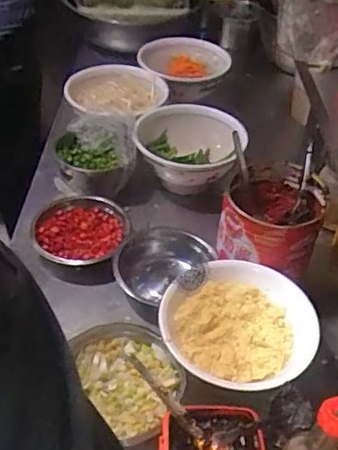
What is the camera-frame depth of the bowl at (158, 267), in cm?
87.3
